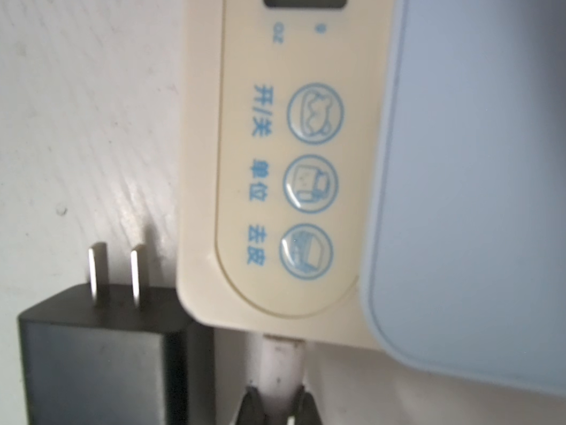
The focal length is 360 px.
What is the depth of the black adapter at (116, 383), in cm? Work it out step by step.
Real span: about 5.1 cm
Opposite edges: (24, 385), (215, 382)
Span in the image = sqrt((215 - 24)^2 + (385 - 382)^2) = 191 px
Depth = focal length * real span / span in the image = 360 * 5.1 / 191 = 9.6 cm
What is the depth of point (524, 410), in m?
0.103
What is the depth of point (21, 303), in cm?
12.1
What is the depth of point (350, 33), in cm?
6.9
